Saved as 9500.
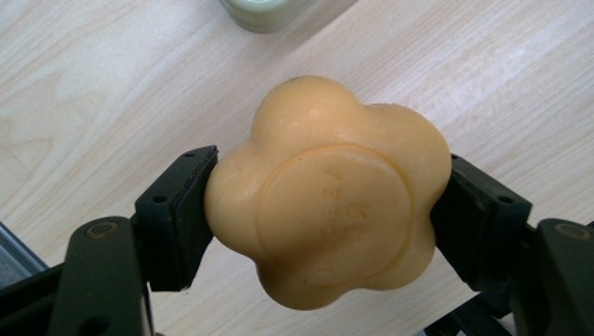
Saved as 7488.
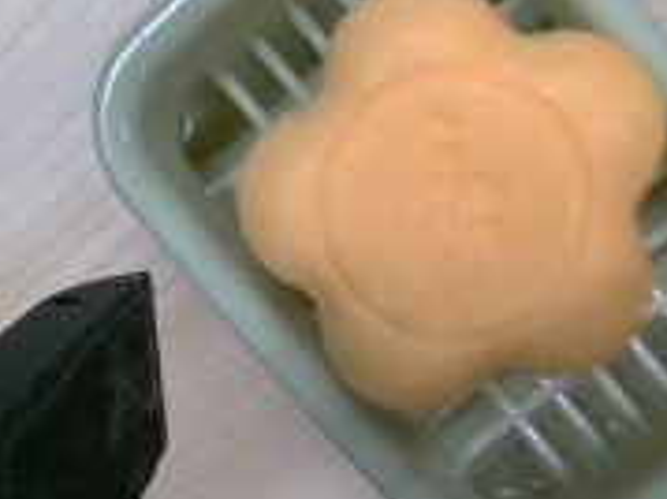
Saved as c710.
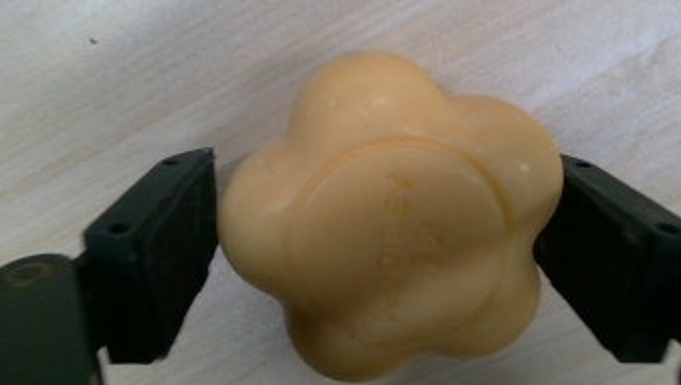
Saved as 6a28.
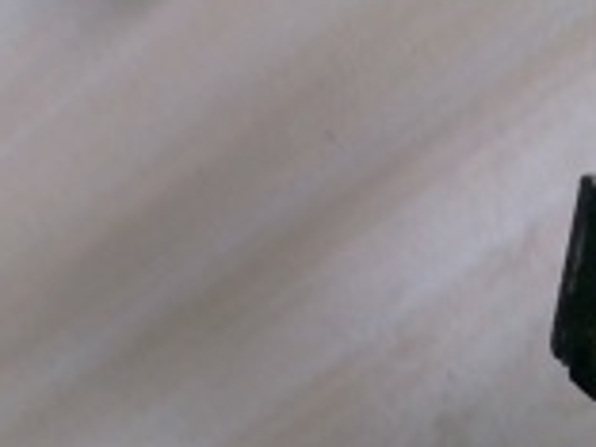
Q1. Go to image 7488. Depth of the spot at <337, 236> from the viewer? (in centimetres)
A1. 10.4 cm.

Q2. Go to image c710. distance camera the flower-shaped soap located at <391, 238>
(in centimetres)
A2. 7.2 cm.

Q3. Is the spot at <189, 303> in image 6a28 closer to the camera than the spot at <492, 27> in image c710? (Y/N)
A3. N.

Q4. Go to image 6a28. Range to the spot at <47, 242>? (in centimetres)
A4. 17.5 cm.

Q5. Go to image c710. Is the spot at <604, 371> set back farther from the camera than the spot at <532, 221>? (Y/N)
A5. Y.

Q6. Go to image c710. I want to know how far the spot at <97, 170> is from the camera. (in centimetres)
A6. 10.9 cm.

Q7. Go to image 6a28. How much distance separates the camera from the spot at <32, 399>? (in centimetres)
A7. 17.7 cm.

